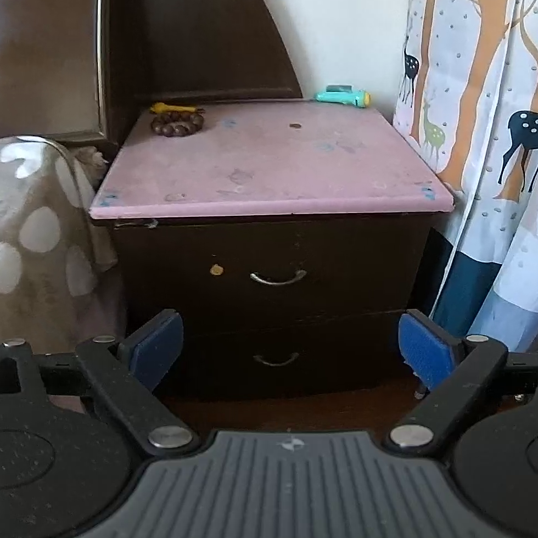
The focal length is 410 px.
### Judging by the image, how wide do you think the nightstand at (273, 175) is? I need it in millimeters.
Maybe 429 millimeters.

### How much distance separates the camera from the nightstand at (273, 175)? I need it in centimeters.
That's 55.6 centimeters.

